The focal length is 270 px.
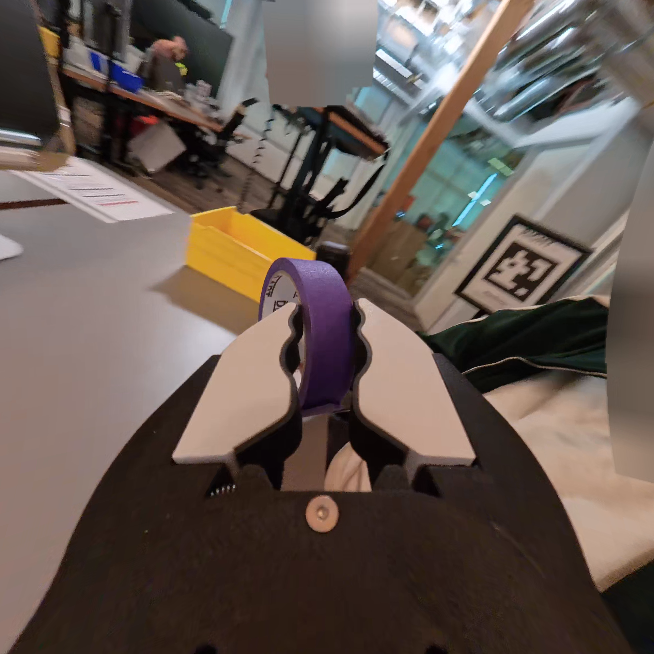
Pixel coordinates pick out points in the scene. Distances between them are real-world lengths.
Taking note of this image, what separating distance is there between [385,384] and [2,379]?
14.09 inches

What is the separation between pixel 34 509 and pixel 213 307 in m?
0.342

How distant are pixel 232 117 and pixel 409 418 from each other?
162.07 inches

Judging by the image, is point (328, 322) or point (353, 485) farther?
point (353, 485)

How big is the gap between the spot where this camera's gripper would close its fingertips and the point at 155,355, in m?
0.308

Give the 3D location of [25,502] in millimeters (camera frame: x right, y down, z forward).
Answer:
(-219, 128, 200)

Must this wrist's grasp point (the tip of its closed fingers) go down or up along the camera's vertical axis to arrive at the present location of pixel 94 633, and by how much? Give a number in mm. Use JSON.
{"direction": "down", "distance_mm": 52}

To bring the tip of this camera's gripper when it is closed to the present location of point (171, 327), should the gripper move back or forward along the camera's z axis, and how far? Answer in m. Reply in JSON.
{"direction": "forward", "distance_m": 0.263}

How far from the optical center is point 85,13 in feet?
3.470

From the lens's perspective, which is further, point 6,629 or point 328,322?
point 6,629

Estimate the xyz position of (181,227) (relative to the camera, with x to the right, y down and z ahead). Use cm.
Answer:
(-36.5, -24.8, 68.6)

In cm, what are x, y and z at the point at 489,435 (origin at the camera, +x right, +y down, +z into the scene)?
(4.0, 2.7, 6.8)

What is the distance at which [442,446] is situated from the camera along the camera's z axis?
6.5cm

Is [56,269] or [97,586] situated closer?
[97,586]

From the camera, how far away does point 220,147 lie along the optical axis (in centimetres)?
340.8

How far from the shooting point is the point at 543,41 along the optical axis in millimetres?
2148

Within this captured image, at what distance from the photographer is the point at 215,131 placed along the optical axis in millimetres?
3260

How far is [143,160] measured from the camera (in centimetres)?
273.9

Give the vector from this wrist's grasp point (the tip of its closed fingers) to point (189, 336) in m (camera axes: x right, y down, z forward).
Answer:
(-0.205, 0.024, 0.267)

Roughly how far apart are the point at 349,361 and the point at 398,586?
9.6 centimetres

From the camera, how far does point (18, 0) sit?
28.0 cm

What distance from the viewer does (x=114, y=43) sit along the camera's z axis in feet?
3.897

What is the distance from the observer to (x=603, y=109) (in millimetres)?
2547

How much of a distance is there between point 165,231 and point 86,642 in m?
0.726

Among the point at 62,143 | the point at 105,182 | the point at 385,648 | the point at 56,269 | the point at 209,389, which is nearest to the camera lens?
the point at 385,648

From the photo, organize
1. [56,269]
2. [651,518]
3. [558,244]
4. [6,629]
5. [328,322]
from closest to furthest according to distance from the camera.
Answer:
[328,322], [6,629], [651,518], [56,269], [558,244]

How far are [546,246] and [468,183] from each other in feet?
15.896
